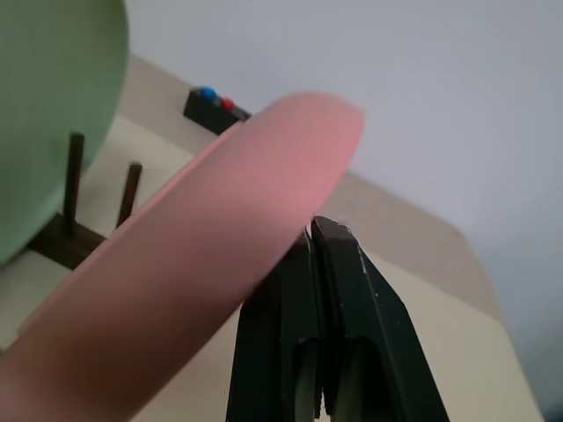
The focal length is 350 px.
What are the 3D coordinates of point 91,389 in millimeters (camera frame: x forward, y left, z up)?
(65, 35, -33)

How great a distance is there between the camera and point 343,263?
0.225ft

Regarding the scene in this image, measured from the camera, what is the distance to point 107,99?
0.23 metres

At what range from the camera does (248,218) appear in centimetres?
7.0

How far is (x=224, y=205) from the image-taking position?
0.232 feet

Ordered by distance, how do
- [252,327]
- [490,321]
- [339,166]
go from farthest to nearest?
[490,321], [339,166], [252,327]

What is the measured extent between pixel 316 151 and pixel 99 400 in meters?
0.07

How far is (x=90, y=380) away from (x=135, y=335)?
1.2cm

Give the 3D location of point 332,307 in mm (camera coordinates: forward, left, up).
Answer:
(63, -10, -17)

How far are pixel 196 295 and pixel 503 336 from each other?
0.49m

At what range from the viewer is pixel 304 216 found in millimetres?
73

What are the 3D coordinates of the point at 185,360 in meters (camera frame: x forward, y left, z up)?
(0.069, 0.018, -0.030)

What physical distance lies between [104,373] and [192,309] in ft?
0.07

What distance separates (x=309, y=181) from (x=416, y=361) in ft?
0.13

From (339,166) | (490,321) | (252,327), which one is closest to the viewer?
(252,327)

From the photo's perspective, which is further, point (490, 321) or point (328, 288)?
point (490, 321)

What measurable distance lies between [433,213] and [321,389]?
0.66 m

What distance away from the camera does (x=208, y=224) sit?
6.9 cm

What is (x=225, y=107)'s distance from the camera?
0.53 m

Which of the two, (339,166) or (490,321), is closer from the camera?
(339,166)

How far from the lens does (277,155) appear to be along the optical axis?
0.08 metres

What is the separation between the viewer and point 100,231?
0.28 m

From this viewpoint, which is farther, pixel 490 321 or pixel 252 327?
pixel 490 321
